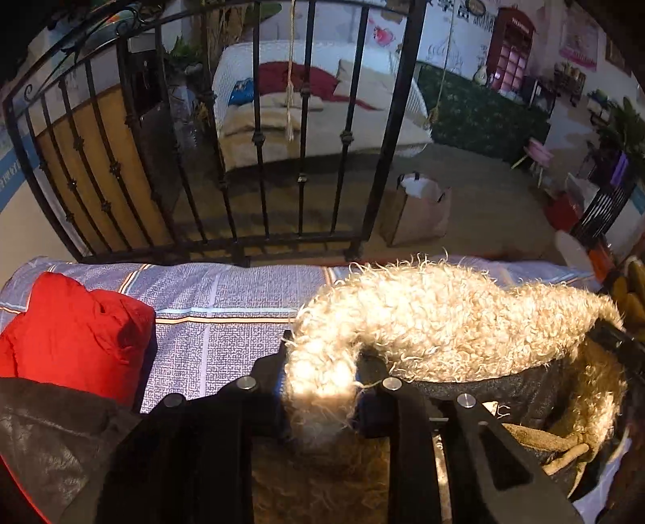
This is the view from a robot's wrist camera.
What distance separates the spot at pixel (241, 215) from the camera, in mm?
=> 1076 millimeters
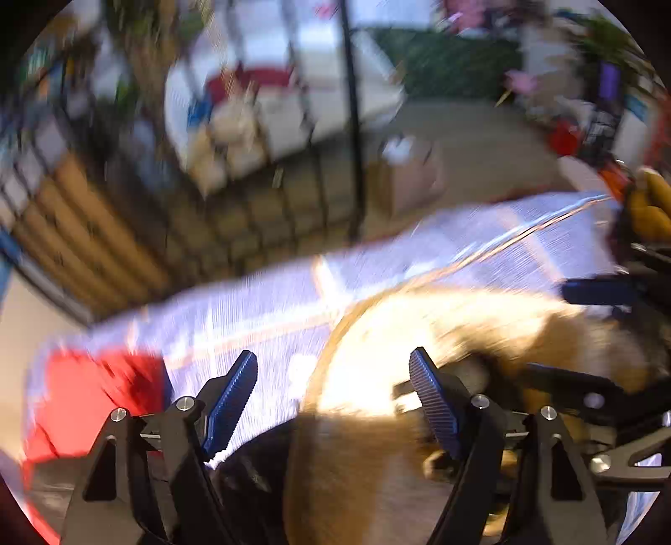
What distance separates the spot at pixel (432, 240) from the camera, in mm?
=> 304 millimeters
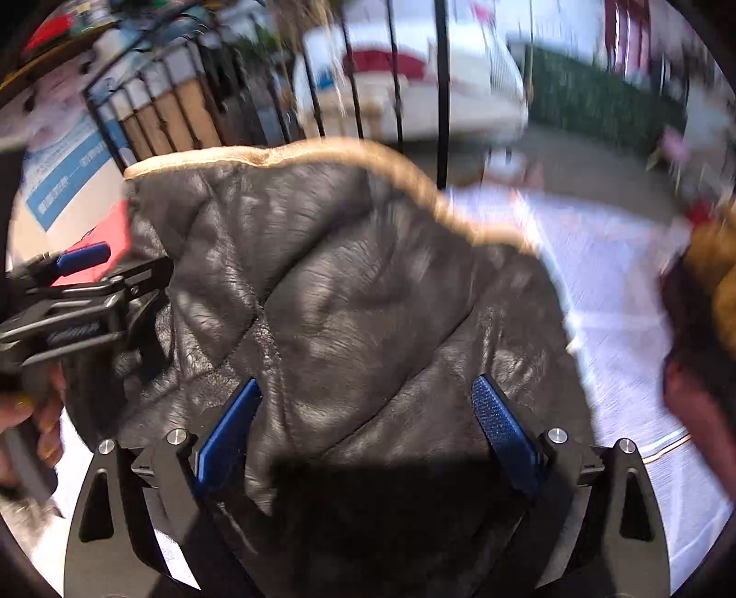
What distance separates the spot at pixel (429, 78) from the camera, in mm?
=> 1039 millimeters
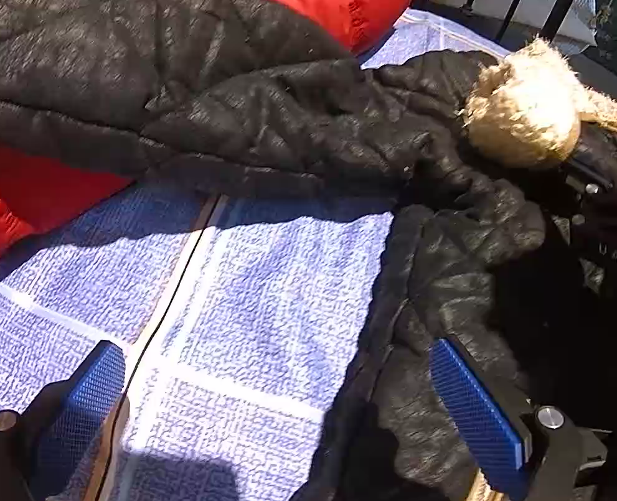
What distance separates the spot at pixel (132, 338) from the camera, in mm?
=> 183 millimeters
